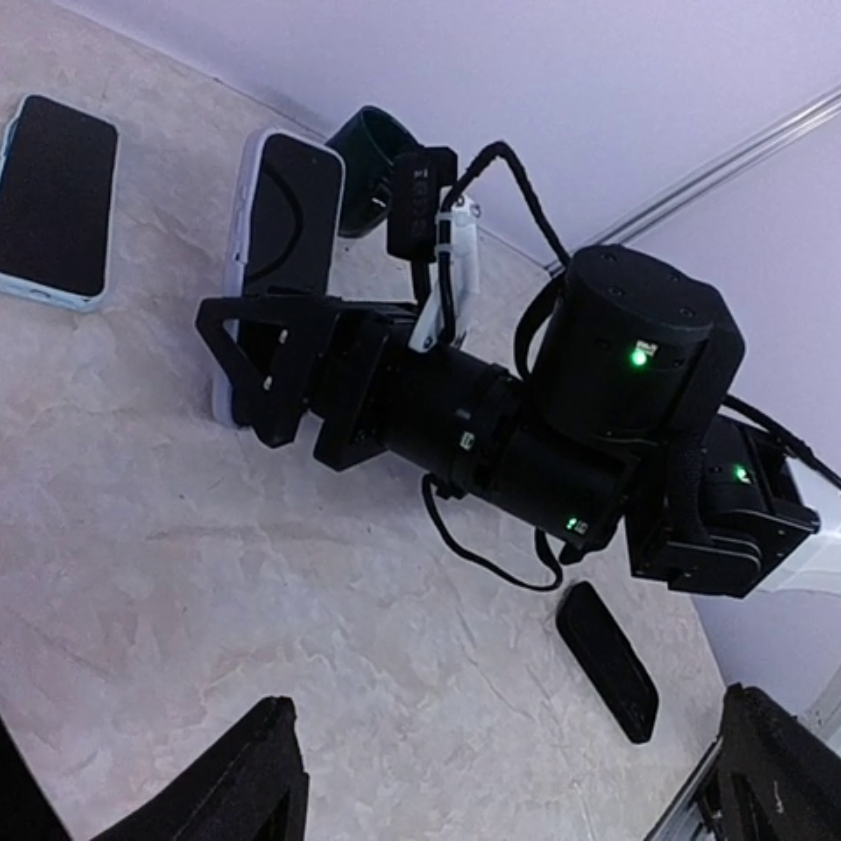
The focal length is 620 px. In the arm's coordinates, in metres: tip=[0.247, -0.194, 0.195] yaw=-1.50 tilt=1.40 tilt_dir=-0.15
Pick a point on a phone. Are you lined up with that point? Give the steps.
Phone: pixel (42, 244)
Where the gripper would land if it went straight down: (120, 794)
Gap right in the image ≈ -0.149 m
Gap up in the image ≈ 0.202 m
Image right, in the arm's axes = (cos(yaw), sin(yaw)) = (cos(-1.50), sin(-1.50)) = (0.071, -0.997)
Image up, in the arm's axes = (-sin(yaw), cos(yaw)) = (0.997, 0.071)
Move = gap right × image right + gap up × image up = -0.149 × (0.071, -0.997) + 0.202 × (0.997, 0.071) = (0.191, 0.163) m
Goal = tip + move = (0.247, -0.194) + (0.191, 0.163) = (0.438, -0.031) m
Length of the move = √(0.191² + 0.163²) = 0.251 m
Lined up (within 0.02 m)? 0.251 ≥ 0.02, so no
